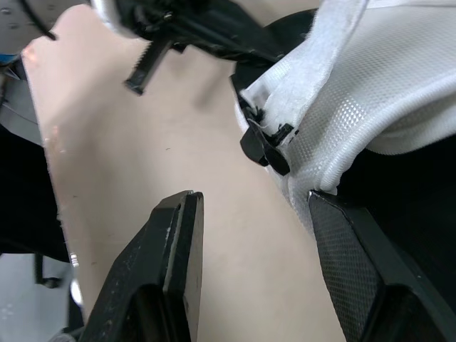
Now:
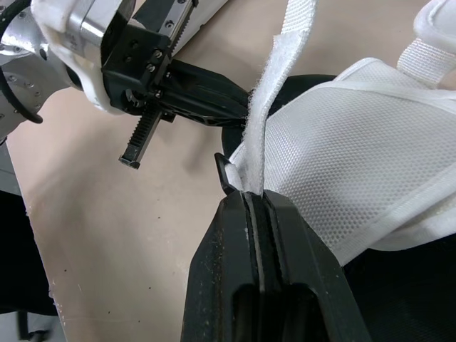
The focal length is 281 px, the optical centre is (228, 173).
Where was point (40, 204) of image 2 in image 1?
[57, 136]
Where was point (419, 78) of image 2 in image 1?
out of view
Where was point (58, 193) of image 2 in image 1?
[74, 126]
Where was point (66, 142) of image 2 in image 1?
[84, 80]
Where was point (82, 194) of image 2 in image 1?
[96, 127]
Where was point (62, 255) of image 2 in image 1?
[74, 181]
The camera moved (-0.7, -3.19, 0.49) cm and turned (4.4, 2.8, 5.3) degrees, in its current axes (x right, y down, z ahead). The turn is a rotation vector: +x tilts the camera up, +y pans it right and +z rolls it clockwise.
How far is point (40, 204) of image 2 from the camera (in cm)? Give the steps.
In image 1: (57, 136)
Lens distortion: small
With the camera's turn undone = (57, 136) rotated by (-4.4, -2.8, -5.3) degrees = (37, 174)
Shift in y = 174 - 204 = -30 px
Pixels from centre = 174 - 173 = 1 px
Depth = (focal length * move down - pixels from centre * move ahead) / shift = (281 * (-3.19) - 1 * 0.49) / (-30) = (-896.39 - 0.49) / (-30) = -896.88 / (-30) = 29.9 cm
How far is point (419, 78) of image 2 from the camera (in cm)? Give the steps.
In image 1: out of view, so can't triangulate
Estimated depth: about 14.9 cm
